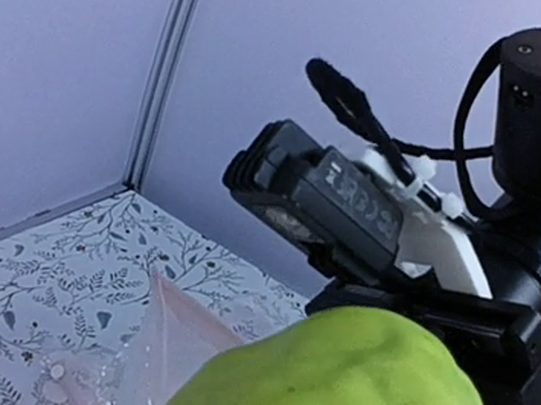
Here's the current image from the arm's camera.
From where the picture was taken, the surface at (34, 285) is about 615 millimeters away.
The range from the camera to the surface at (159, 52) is 848 millimeters.
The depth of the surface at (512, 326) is 144 millimeters.
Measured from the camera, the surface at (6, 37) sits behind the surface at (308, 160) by 411 millimeters.
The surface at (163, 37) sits 835 millimeters from the camera.
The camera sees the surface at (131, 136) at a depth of 905 millimeters.
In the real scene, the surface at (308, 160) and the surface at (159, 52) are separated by 771 millimeters, point to point.
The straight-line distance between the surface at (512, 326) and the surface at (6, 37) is 618 millimeters.
